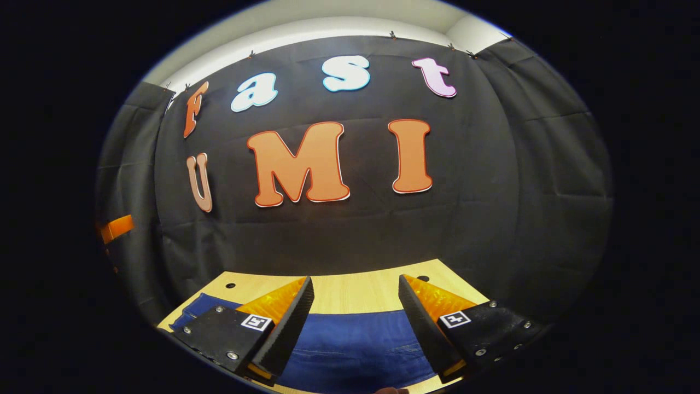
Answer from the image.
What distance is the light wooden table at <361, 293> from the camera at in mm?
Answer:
539
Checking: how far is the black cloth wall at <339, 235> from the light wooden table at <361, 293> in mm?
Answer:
255
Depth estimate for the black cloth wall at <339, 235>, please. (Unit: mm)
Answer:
619
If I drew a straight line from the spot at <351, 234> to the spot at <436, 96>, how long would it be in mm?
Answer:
707
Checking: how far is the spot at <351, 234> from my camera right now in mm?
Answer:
620
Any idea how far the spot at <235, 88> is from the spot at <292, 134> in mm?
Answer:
428
